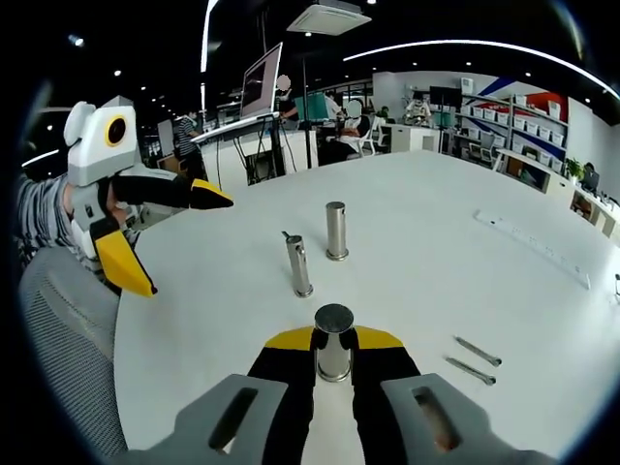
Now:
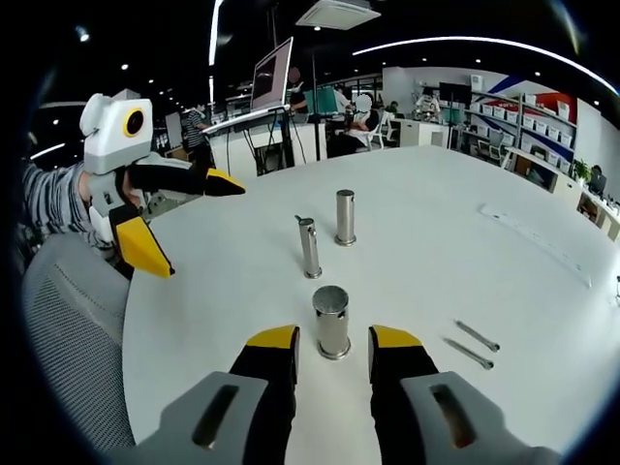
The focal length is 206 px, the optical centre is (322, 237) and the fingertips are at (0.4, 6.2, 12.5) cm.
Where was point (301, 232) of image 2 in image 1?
[289, 250]
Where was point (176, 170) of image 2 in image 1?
[161, 182]
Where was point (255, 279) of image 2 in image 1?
[244, 298]
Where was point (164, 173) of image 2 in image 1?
[148, 185]
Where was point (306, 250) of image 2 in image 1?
[295, 268]
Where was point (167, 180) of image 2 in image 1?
[151, 192]
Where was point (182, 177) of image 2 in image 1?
[167, 189]
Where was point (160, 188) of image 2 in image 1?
[144, 200]
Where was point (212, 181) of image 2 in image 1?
[198, 193]
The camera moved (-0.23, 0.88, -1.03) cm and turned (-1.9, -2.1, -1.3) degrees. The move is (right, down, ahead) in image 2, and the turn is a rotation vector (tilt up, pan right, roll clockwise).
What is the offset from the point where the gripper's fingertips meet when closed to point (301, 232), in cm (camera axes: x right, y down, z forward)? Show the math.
Same point in image 1: (289, 250)
Lens distortion: small
With the camera's turn undone = (289, 250) rotated by (1.9, 2.1, 1.3) degrees = (297, 242)
Disparity in y = 242 - 232 = 10 px
Pixels from centre = 242 - 237 = 5 px
Depth = (focal length * move down - pixels from centre * move ahead) / disparity = (206 * 0.88 - 5 * (-1.03)) / 10 = (181.28 - (-5.15)) / 10 = 186.43 / 10 = 18.6 cm
Right of the camera = (x - centre x) * depth / focal length = (301 - 322) * 18.6 / 206 = -1.9 cm
Down from the camera = (y - centre y) * depth / focal length = (232 - 237) * 18.6 / 206 = -0.5 cm
Offset = (right, down, depth) - fingertips = (-1.9, -0.5, 18.6) - (0.4, 6.2, 12.5) = (-2.3, -6.7, 6.1) cm
Is that point where the fingertips would close? no
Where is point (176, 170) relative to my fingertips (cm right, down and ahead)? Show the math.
Same point in image 1: (161, 182)
Lens distortion: too large to triangulate
Depth by eye ~ 16.6 cm
Right of the camera ~ -15.1 cm
Down from the camera ~ -6.9 cm
Offset = (right, down, depth) - fingertips = (-15.1, -6.9, 16.6) - (0.4, 6.2, 12.5) = (-15.5, -13.1, 4.1) cm
Is that point where the fingertips would close? no
